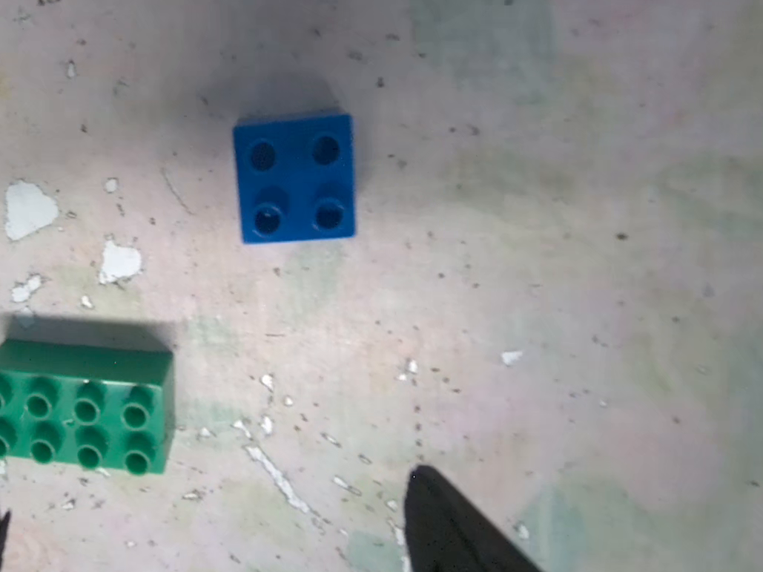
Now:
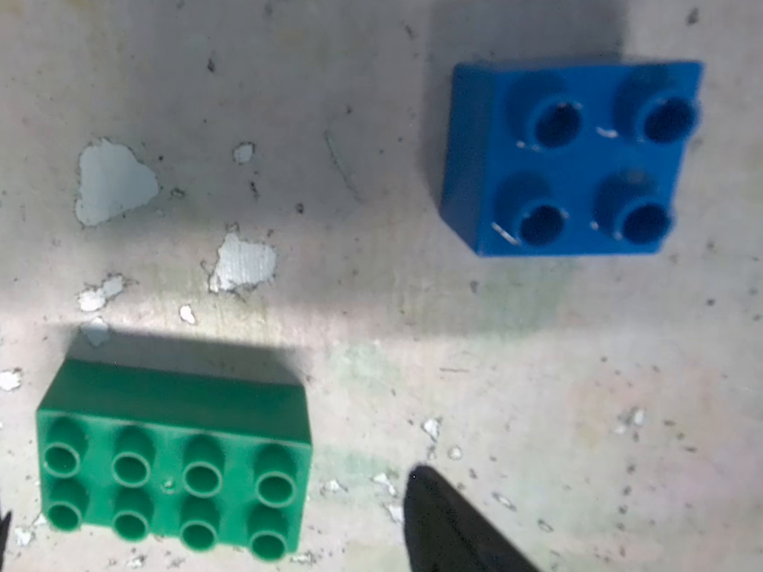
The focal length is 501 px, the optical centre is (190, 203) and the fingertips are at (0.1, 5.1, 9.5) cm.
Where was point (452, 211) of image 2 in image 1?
[243, 217]
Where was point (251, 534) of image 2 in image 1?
[124, 454]
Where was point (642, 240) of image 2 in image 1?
[329, 226]
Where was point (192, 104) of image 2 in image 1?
[74, 154]
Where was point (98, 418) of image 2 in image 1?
[19, 373]
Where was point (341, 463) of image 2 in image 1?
[208, 413]
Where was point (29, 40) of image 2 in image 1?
out of view
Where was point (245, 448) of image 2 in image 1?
[119, 391]
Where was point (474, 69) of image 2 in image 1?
[245, 122]
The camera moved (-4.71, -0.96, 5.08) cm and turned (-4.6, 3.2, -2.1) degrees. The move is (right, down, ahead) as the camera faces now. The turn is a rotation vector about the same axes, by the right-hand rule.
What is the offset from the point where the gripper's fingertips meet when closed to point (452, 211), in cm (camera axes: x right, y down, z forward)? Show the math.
In image 1: (243, 217)
Lens distortion: small
Corrected for the turn = (243, 217) rotated by (4.6, -3.2, 2.1) degrees = (215, 178)
Disparity in x = 215 − 452 = -237 px
Pixels from centre = 215 − 190 = 25 px
Depth = (focal length × move right − pixels from centre × move ahead) ÷ disparity = (501 × (-4.71) − 25 × 5.08) ÷ (-237) = (-2359.71 − 127) ÷ (-237) = -2486.71 ÷ (-237) = 10.5 cm
Right of the camera = (x − centre x) × depth ÷ focal length = (452 − 190) × 10.5 ÷ 501 = 5.5 cm
Down from the camera = (y − centre y) × depth ÷ focal length = (211 − 203) × 10.5 ÷ 501 = 0.2 cm
Offset = (right, down, depth) − fingertips = (5.5, 0.2, 10.5) − (0.1, 5.1, 9.5) = (5.4, -4.9, 1.0) cm
Between the fingers? no
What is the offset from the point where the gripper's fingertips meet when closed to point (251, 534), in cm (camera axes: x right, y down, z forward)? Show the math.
In image 1: (124, 454)
Lens distortion: small
Corrected for the turn = (124, 454) rotated by (4.6, -3.2, 2.1) degrees = (90, 405)
Disparity in x = 90 − 251 = -161 px
Pixels from centre = 90 − 190 = -100 px
Depth = (focal length × move right − pixels from centre × move ahead) ÷ disparity = (501 × (-4.71) − (-100) × 5.08) ÷ (-161) = (-2359.71 − (-508)) ÷ (-161) = -1851.71 ÷ (-161) = 11.5 cm
Right of the camera ≈ 1.4 cm
Down from the camera ≈ 7.1 cm
Offset = (right, down, depth) − fingertips = (1.4, 7.1, 11.5) − (0.1, 5.1, 9.5) = (1.3, 2.0, 2.0) cm
Between the fingers? no
